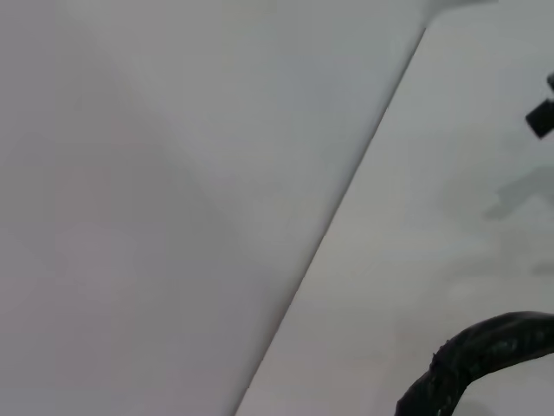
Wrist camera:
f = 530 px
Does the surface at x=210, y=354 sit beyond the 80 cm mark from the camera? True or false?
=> False.
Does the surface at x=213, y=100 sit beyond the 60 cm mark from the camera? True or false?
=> False.
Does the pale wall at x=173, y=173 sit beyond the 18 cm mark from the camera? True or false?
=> True.
